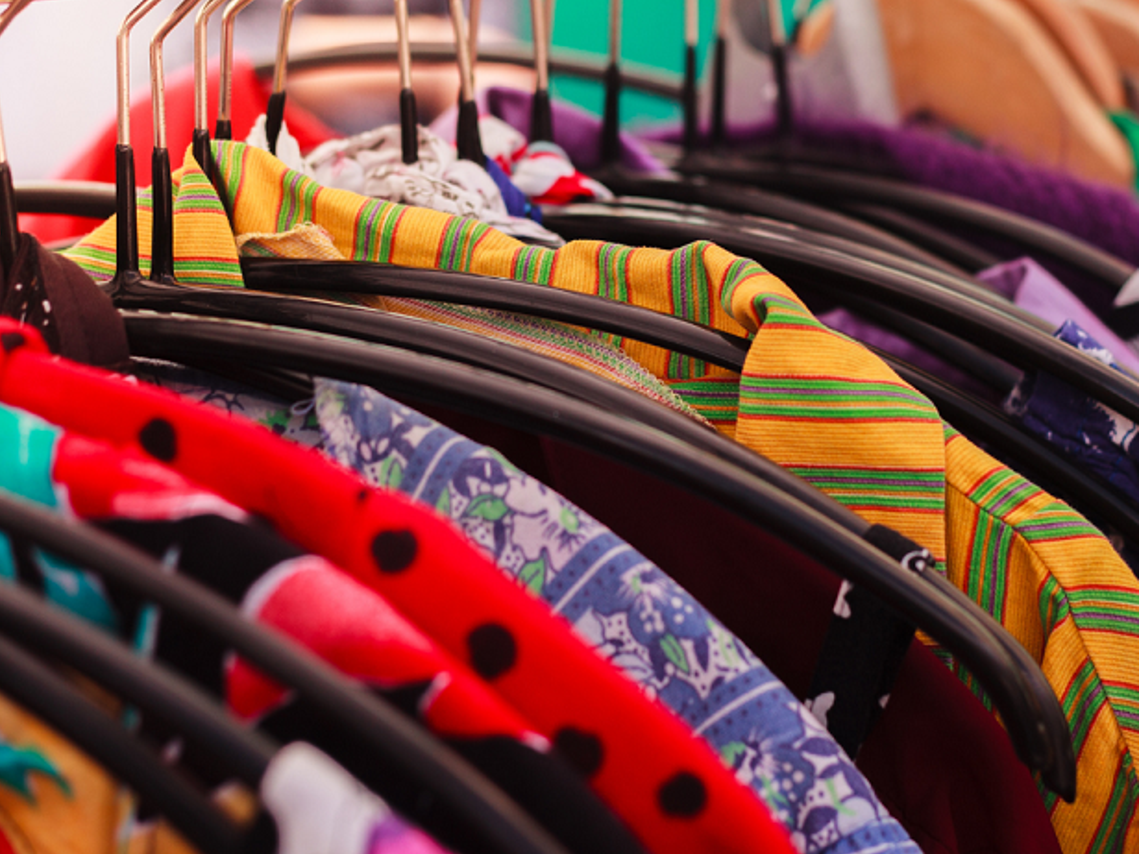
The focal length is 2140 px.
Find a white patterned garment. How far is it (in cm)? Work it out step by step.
Location: (409, 180)
Edges: (254, 128), (557, 235)
Size in the image = sqrt((557 - 254)^2 + (235 - 128)^2) = 321 px
Actual size: about 8.6 cm
Distance = focal length * actual size / size in the image = 2140 * 8.6 / 321 = 57.3 cm
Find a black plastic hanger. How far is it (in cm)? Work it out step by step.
Location: (672, 468)
Edges: (132, 313), (1064, 719)
Size in the image = sqrt((1064 - 132)^2 + (719 - 313)^2) = 1017 px
Actual size: about 21.5 cm
Distance = focal length * actual size / size in the image = 2140 * 21.5 / 1017 = 45.2 cm
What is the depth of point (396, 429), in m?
0.469
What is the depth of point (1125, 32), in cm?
81.2
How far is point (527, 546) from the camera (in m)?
0.460
